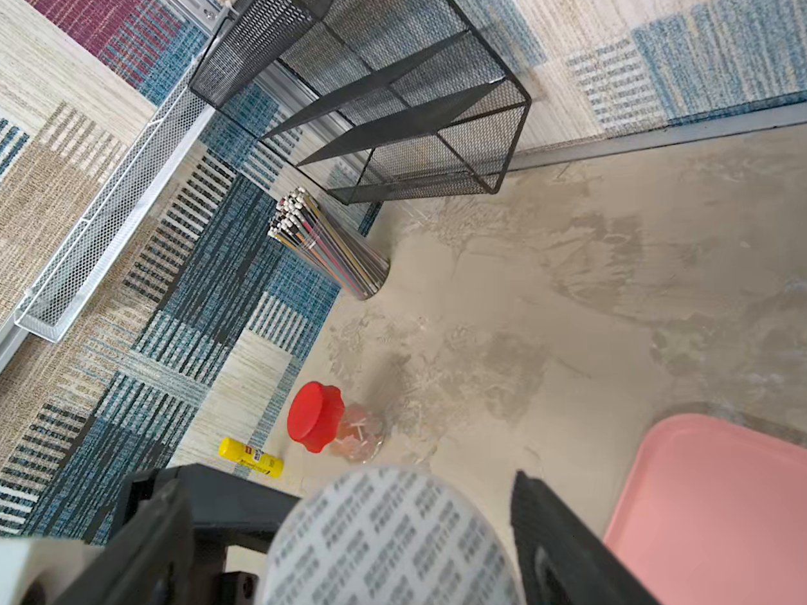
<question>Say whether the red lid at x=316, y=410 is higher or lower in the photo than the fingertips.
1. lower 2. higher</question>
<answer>2.</answer>
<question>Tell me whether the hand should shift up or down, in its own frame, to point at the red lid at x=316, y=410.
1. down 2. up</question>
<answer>1.</answer>
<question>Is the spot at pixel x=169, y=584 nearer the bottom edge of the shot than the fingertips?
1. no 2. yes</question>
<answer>2.</answer>
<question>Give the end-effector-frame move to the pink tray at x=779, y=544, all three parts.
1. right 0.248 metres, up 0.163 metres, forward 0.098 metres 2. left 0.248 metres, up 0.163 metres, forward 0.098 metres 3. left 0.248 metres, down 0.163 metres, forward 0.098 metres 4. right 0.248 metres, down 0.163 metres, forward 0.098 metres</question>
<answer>4.</answer>
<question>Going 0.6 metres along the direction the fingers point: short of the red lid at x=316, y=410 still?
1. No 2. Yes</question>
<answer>1.</answer>
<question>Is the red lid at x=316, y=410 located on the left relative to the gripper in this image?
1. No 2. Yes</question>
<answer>2.</answer>
